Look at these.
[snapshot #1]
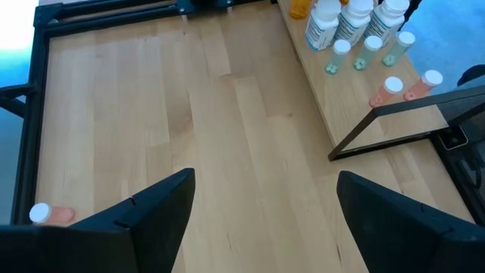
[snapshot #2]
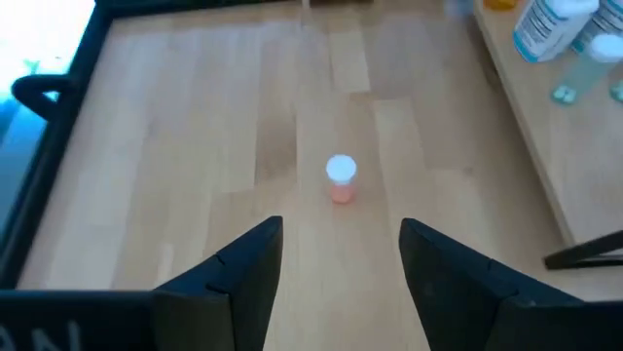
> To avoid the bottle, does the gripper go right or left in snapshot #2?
Left.
